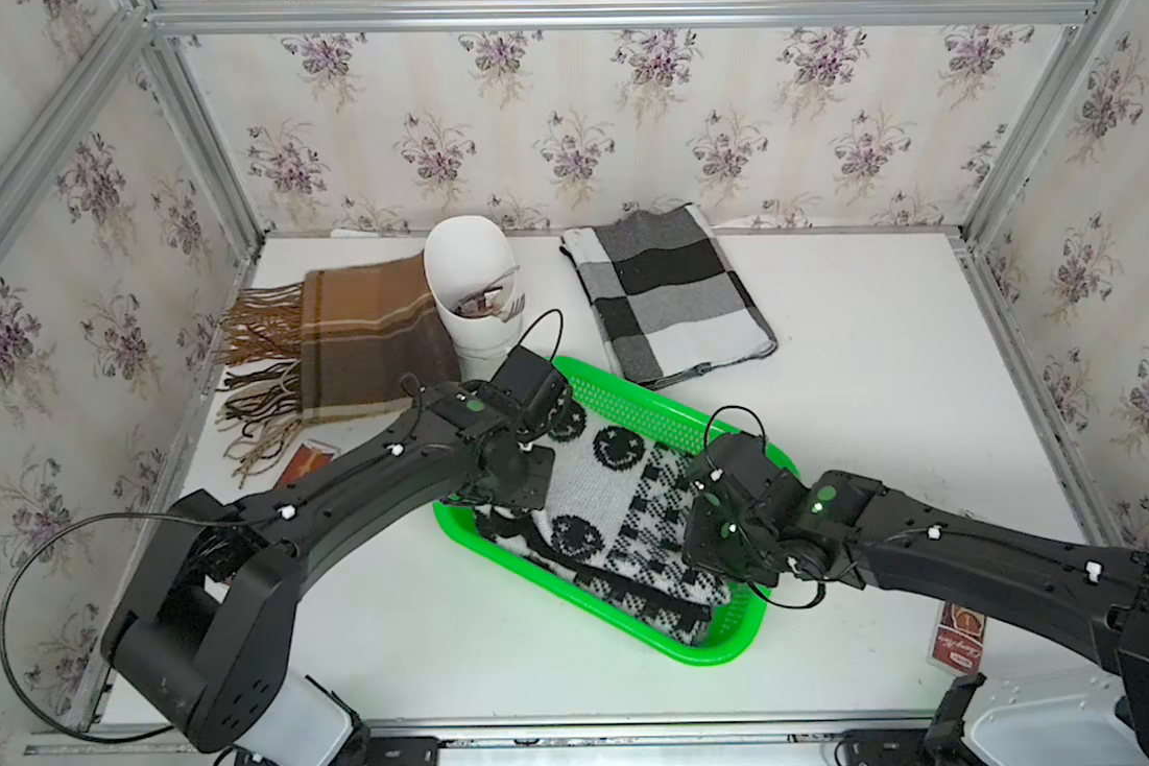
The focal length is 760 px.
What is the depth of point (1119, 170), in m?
0.97
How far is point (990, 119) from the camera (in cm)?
111.4
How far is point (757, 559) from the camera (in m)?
0.69
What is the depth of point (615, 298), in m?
1.12
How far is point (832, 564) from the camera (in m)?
0.59
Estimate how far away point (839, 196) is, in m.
1.24
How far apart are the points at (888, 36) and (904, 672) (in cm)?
78.8
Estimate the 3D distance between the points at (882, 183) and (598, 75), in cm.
49.6
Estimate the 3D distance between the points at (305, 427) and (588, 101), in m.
0.59
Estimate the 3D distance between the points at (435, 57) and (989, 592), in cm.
88.9
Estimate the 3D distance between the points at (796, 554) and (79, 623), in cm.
79.3
